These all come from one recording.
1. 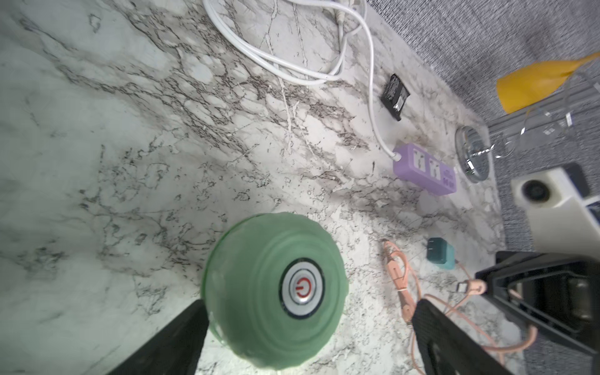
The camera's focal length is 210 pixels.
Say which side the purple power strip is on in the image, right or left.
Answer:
Right.
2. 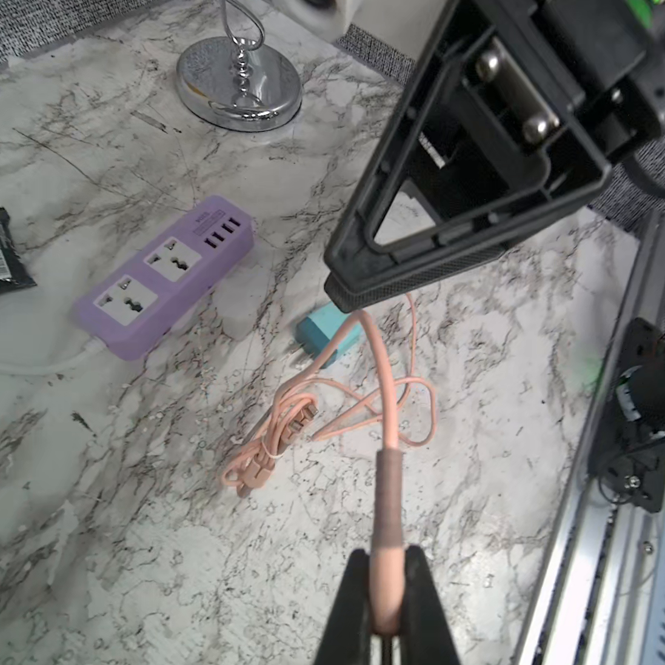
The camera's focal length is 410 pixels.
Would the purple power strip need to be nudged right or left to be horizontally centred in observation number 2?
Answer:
Right.
